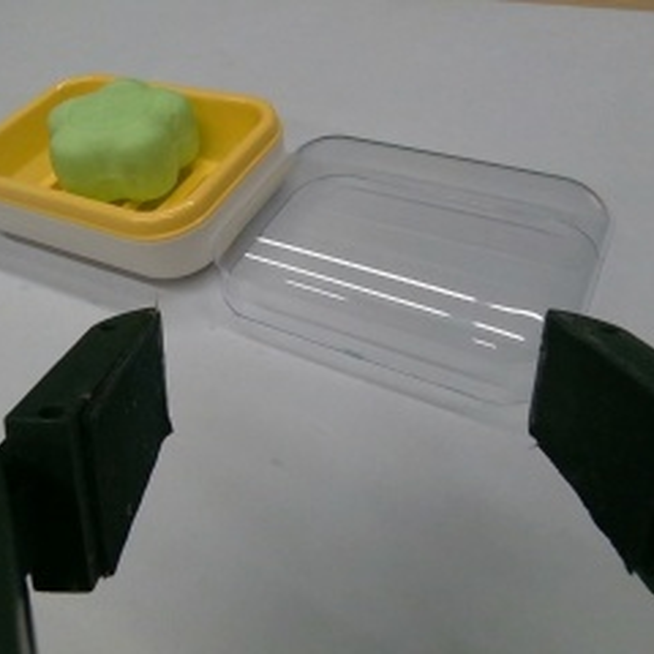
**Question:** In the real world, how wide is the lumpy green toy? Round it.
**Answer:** 6 centimeters

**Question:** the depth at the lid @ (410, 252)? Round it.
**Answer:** 24 centimeters

